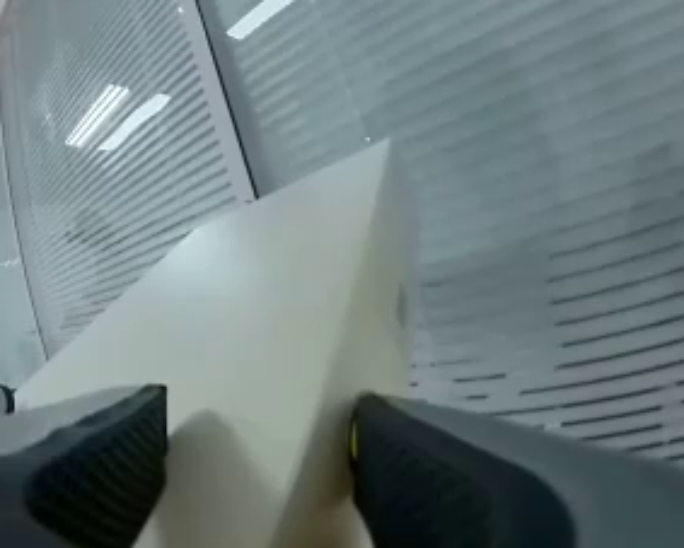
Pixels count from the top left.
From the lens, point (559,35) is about 30.3 cm away.
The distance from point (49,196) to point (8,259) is 60.5 cm.
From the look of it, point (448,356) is 42.7 cm from the camera.
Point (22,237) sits 97.8 cm from the camera.
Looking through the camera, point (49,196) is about 82.0 cm away.
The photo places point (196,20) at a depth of 45.8 cm.
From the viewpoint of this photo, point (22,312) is 109.6 cm away.
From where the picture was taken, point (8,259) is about 110.1 cm away.
